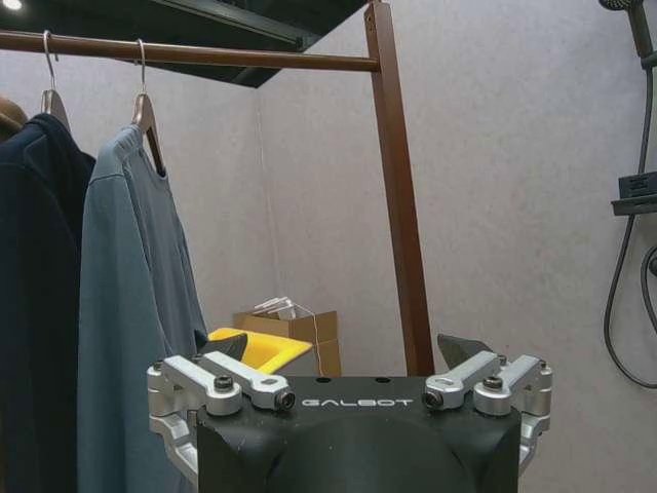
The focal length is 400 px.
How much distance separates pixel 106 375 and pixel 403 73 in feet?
5.370

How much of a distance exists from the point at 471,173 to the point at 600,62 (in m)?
0.492

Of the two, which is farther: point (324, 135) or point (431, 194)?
point (324, 135)

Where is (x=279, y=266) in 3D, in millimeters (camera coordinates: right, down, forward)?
(-279, 110, 2503)

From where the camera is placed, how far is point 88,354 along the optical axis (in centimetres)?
35.0

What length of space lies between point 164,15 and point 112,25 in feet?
2.267

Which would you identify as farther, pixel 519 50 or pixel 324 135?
pixel 324 135

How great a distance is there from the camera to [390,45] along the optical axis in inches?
28.07

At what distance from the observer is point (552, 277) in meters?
1.292

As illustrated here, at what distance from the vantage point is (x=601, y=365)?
120.1cm

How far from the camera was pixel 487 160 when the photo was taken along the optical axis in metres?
1.440

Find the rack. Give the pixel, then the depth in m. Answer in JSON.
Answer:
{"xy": [395, 204], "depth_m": 0.707}

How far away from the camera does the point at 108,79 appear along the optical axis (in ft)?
6.768

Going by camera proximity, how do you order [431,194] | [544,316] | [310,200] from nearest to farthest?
[544,316] → [431,194] → [310,200]

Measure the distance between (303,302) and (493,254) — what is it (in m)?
1.188

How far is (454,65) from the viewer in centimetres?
151.5

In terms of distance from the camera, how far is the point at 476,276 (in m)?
1.500

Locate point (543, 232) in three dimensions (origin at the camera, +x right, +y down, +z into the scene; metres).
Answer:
(0.714, -0.053, 1.306)
